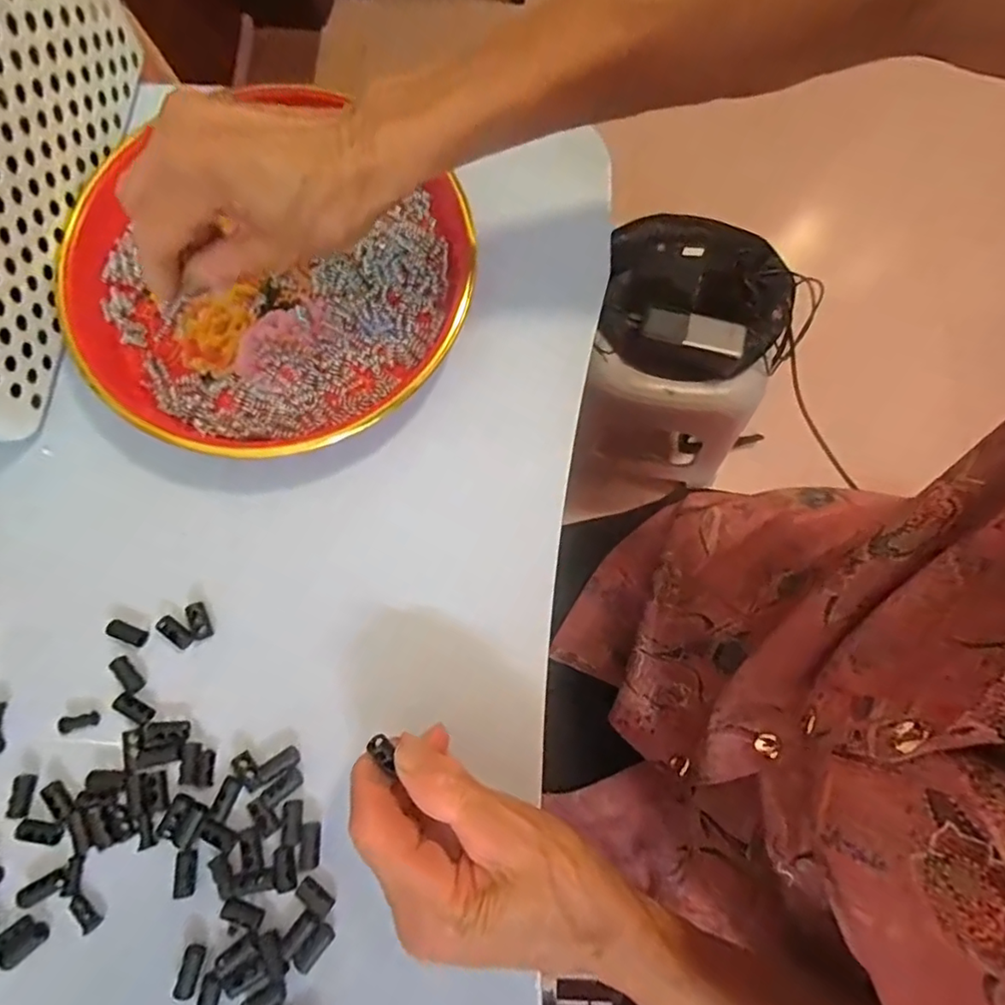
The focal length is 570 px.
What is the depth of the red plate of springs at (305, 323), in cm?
32.2
